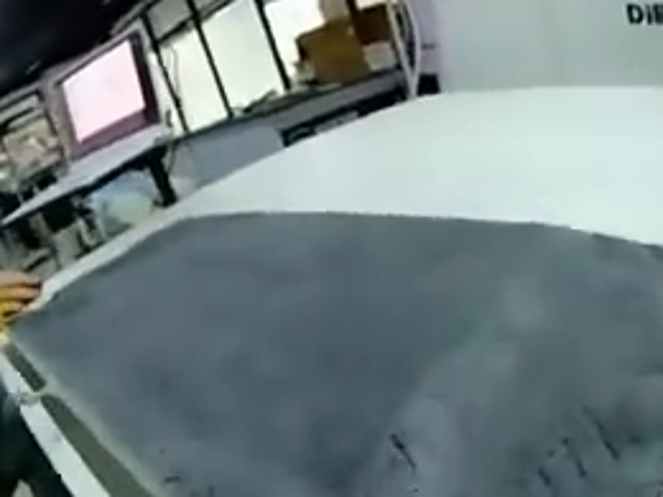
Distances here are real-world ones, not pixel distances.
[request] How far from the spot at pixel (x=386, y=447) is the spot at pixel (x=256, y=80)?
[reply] approximately 16.2 feet
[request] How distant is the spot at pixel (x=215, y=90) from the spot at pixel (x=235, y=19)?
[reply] approximately 2.7 feet
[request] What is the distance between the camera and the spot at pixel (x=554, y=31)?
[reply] approximately 8.1 feet
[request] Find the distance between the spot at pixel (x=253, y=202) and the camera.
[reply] approximately 2.5 feet
